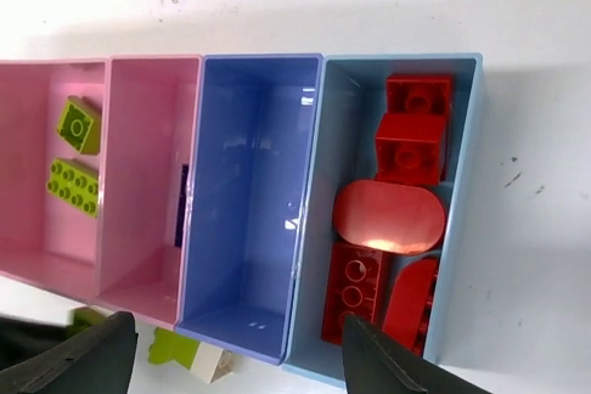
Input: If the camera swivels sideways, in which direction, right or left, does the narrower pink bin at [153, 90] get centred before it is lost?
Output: Left.
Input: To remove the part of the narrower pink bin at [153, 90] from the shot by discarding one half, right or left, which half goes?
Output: Left.
